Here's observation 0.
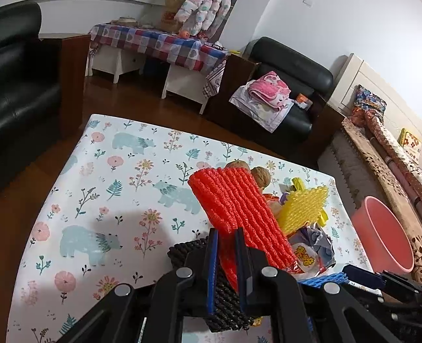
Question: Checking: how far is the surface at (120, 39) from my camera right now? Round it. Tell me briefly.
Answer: About 50 in.

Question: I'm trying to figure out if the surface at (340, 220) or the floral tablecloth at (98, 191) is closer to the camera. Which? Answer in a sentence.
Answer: It looks like the floral tablecloth at (98, 191) is nearer.

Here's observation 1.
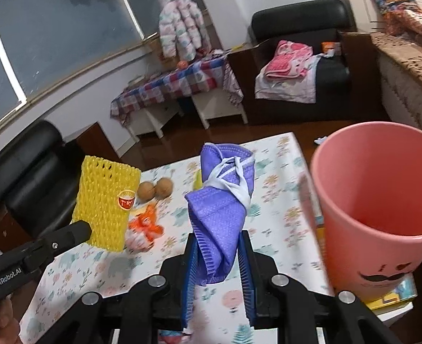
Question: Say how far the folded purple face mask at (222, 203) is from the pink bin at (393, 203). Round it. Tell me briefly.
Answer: ~14 in

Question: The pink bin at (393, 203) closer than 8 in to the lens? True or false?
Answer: false

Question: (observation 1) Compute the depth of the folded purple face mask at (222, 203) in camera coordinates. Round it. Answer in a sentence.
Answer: The depth is 5 in.

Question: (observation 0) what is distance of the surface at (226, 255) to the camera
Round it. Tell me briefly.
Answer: Estimated at 5 in.

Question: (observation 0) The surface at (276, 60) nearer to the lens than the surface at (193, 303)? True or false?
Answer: false

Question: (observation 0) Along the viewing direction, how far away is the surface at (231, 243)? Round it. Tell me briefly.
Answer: 5 in.

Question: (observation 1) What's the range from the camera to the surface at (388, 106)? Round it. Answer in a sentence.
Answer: The depth is 34 in.

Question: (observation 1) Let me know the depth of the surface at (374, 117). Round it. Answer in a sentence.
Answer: The camera is 41 in from the surface at (374, 117).

